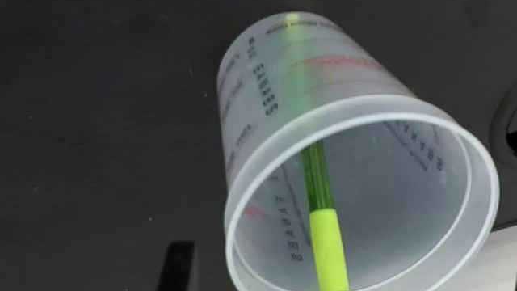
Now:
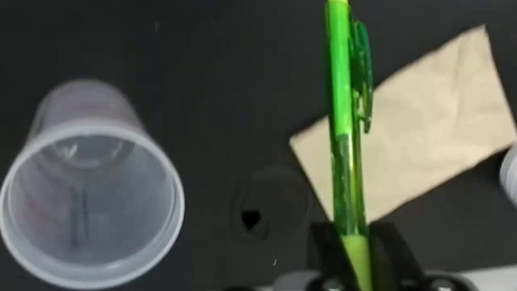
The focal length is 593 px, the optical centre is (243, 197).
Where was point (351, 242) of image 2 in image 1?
moved
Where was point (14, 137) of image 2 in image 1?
[198, 112]
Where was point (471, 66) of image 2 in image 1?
out of view
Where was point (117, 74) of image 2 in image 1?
out of view
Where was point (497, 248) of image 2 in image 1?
out of view
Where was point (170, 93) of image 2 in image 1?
out of view
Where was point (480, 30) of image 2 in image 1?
out of view
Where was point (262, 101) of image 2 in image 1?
out of view
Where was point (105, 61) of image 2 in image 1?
out of view
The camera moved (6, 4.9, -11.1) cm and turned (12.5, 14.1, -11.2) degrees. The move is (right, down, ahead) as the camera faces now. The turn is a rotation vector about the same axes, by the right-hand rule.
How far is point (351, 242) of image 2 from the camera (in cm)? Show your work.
In image 1: it moved, so can't triangulate
Depth by eye: about 16.5 cm
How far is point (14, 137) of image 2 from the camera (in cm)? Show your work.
In image 1: (198, 112)
Lens distortion: small
Corrected for the turn = (198, 112) rotated by (-12.5, -14.1, 11.2) degrees = (52, 219)
Parallax in y = 219 - 137 = 82 px
Pixels from centre = 219 - 197 = 22 px
Depth = (focal length * move down - pixels from centre * move ahead) / parallax = (593 * 4.9 - 22 * (-11.1)) / 82 = (2905.7 - (-244.2)) / 82 = 3149.9 / 82 = 38.4 cm
